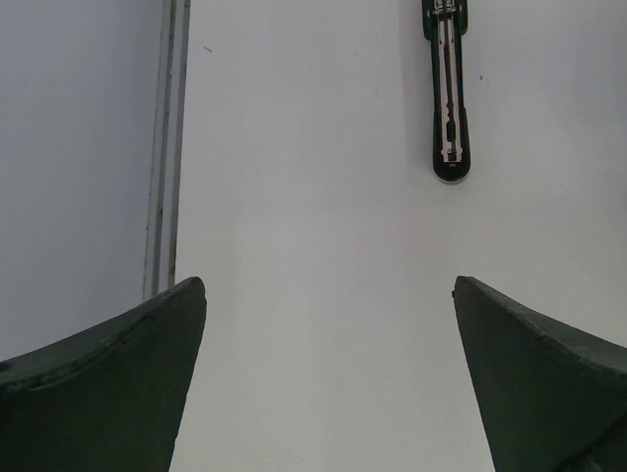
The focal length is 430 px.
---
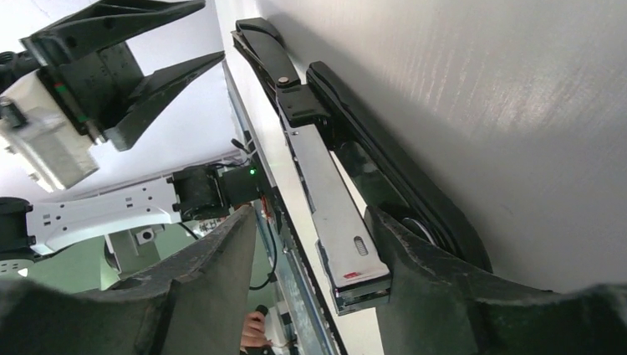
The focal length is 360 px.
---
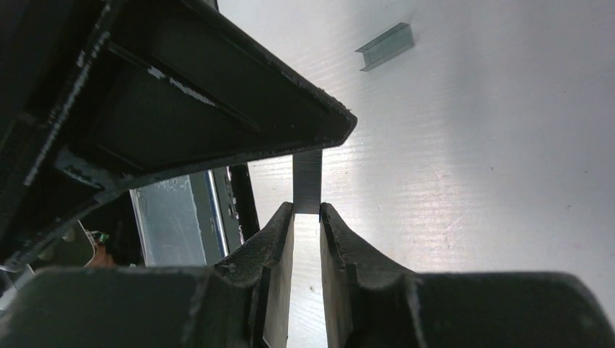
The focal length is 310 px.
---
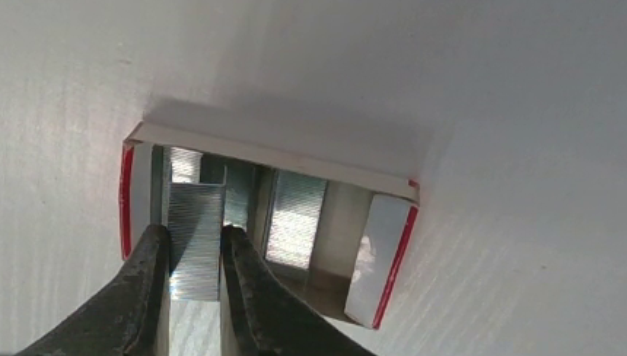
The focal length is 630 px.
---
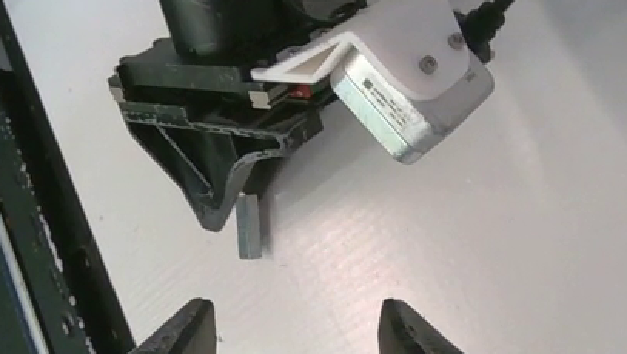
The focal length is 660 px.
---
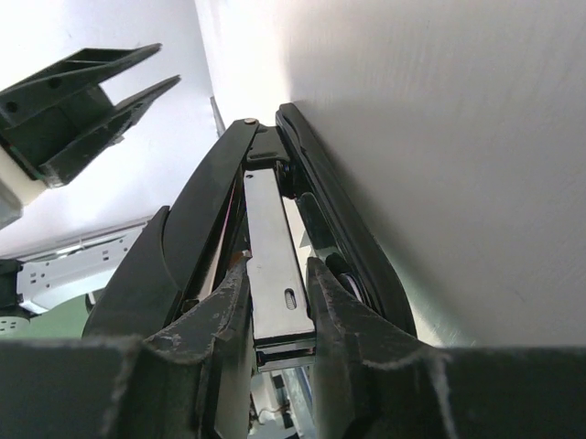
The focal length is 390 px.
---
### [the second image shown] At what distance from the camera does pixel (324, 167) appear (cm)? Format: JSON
{"result_cm": 15.0}

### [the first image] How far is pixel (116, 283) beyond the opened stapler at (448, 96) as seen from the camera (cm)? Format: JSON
{"result_cm": 9.0}

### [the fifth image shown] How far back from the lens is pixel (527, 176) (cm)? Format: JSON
{"result_cm": 28.6}

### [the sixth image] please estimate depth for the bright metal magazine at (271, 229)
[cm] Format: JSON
{"result_cm": 14.6}

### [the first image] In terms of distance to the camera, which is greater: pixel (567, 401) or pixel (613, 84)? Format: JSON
{"result": "pixel (613, 84)"}

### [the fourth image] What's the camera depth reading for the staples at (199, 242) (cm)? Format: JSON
{"result_cm": 14.2}

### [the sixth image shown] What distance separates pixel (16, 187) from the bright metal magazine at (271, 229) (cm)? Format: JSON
{"result_cm": 22.6}

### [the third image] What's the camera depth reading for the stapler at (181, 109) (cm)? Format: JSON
{"result_cm": 10.1}

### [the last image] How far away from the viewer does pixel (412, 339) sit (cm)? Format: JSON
{"result_cm": 7.5}

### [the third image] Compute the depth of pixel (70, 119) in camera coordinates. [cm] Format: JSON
{"result_cm": 8.8}

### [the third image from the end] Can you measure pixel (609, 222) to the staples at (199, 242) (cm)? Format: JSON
{"result_cm": 8.8}

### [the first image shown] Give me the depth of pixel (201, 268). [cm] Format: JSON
{"result_cm": 38.8}

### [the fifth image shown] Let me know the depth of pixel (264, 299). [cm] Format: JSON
{"result_cm": 36.3}

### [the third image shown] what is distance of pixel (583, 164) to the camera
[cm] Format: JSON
{"result_cm": 12.3}

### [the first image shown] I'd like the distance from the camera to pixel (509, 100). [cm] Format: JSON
{"result_cm": 33.5}

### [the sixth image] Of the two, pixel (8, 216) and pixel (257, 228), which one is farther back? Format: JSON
{"result": "pixel (8, 216)"}

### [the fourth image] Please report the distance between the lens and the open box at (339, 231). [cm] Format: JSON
{"result_cm": 15.0}

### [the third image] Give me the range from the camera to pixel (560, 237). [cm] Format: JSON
{"result_cm": 13.3}

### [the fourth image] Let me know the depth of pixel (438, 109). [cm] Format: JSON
{"result_cm": 13.7}

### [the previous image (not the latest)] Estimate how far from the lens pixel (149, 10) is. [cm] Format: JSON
{"result_cm": 42.6}

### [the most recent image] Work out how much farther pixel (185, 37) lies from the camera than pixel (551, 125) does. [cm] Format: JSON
{"result_cm": 61.3}

